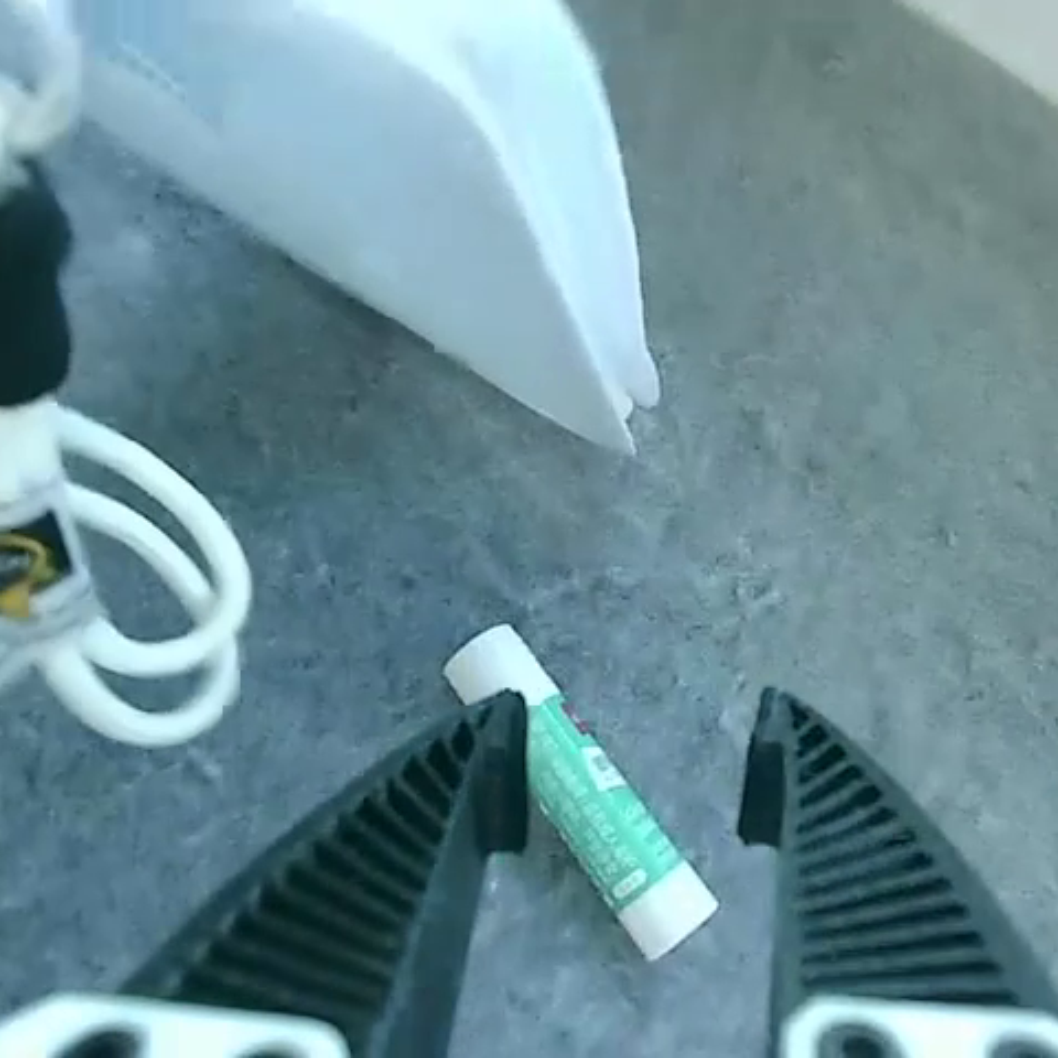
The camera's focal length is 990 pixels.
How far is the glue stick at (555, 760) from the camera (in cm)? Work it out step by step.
Real size ≈ 8.2 cm
Opposite edges: (468, 644), (688, 938)
Size in the image = sqrt((688 - 468)^2 + (938 - 644)^2) = 367 px
Depth = focal length * real size / size in the image = 990 * 8.2 / 367 = 22.1 cm
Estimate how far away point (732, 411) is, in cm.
30.2
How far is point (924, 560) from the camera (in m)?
0.290
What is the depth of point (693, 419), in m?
0.297
